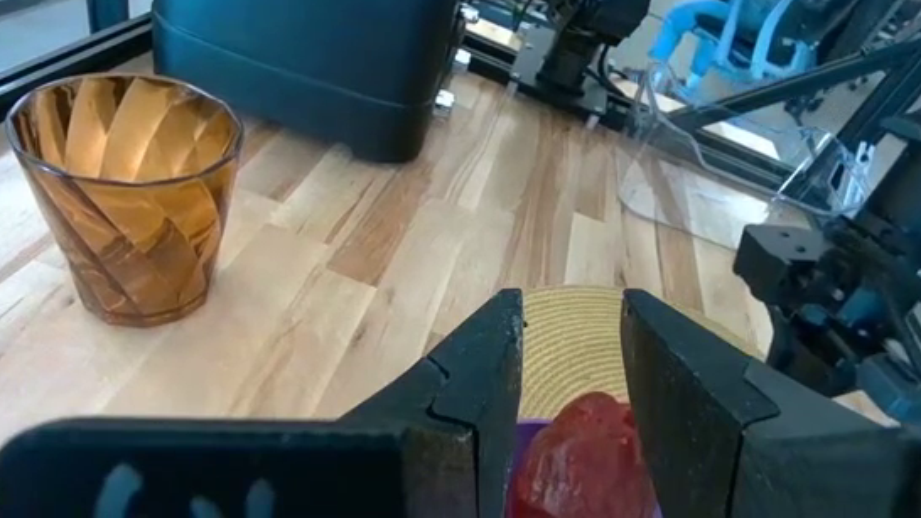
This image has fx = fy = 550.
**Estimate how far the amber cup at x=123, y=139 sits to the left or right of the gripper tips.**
230 millimeters to the left

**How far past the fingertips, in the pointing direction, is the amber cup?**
~192 millimeters

